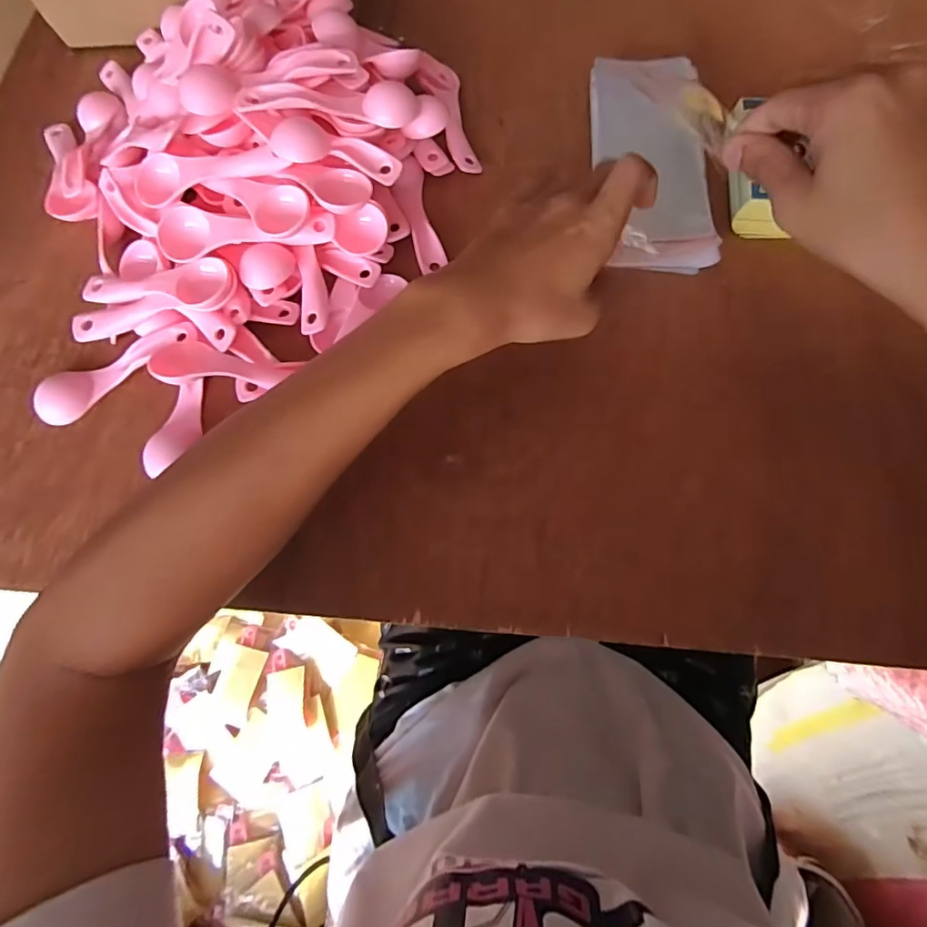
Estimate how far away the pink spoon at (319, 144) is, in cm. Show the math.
Edge pixels: (273, 129), (396, 178)
Actual span across the line of sight ~ 8.5 cm
Span in the image = sqrt((396 - 273)**2 + (178 - 129)**2) = 132 px
Focal length ~ 520 px
Distance from the camera = focal length * actual span / span in the image = 520 * 8.5 / 132 = 33.5 cm
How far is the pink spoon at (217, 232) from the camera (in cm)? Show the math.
Edge pixels: (158, 231), (333, 236)
Actual span across the line of sight ~ 11.2 cm
Span in the image = sqrt((333 - 158)**2 + (236 - 231)**2) = 175 px
Distance from the camera = focal length * actual span / span in the image = 520 * 11.2 / 175 = 33.3 cm
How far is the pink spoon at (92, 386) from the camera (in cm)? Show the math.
Edge pixels: (32, 404), (187, 336)
Actual span across the line of sight ~ 10.9 cm
Span in the image = sqrt((187 - 32)**2 + (404 - 336)**2) = 169 px
Distance from the camera = focal length * actual span / span in the image = 520 * 10.9 / 169 = 33.5 cm
